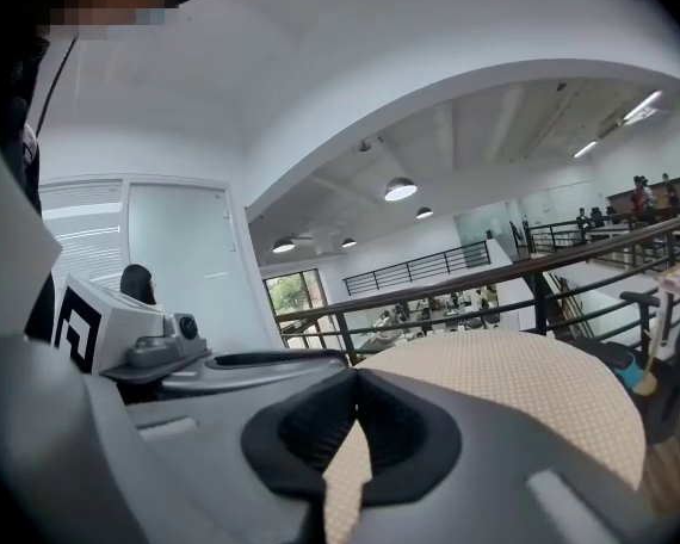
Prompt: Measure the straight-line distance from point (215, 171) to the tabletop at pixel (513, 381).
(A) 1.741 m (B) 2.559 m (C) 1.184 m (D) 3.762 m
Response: (B)

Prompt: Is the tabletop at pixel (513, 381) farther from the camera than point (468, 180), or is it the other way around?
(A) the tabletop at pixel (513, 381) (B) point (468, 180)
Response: (B)

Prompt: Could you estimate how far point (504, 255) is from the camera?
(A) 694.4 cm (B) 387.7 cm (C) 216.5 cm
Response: (B)

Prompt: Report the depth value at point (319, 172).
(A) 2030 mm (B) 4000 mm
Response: (B)

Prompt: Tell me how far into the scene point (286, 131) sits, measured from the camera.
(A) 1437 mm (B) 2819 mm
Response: (A)

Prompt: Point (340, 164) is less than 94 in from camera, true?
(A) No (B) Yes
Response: (A)

